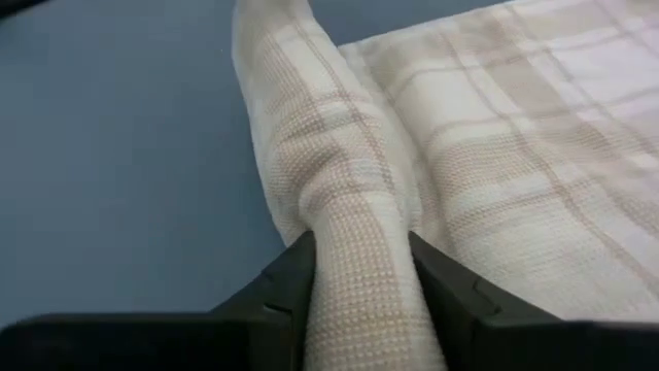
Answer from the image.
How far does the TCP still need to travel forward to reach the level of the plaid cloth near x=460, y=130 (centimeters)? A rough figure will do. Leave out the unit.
7
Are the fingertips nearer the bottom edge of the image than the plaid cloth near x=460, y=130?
yes
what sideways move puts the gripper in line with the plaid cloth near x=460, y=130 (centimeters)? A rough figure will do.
right by 5
